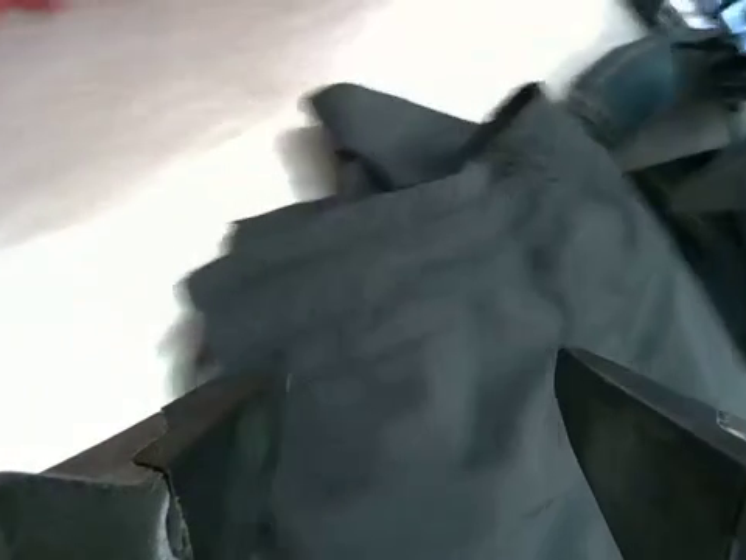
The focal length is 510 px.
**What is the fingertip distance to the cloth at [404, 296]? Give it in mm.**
Around 112 mm.

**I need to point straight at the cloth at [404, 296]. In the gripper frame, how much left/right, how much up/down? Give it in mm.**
Right: 2 mm and down: 24 mm.

